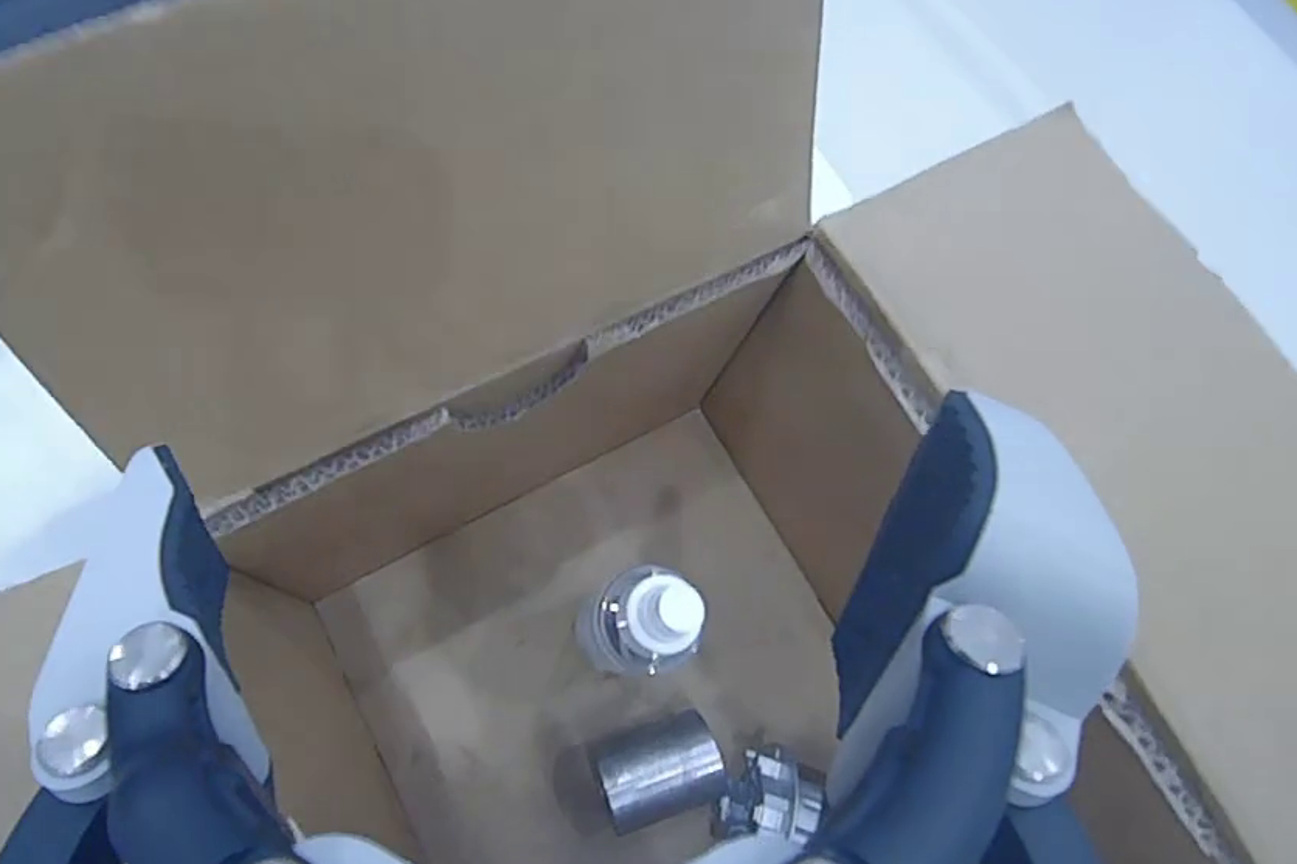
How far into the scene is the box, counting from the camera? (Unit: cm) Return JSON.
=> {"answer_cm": 20.4}
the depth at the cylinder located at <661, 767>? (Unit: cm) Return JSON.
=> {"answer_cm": 30.5}
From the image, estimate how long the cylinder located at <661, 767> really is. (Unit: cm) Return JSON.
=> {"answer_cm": 5.2}
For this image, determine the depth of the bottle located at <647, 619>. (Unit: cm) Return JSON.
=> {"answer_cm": 25.3}
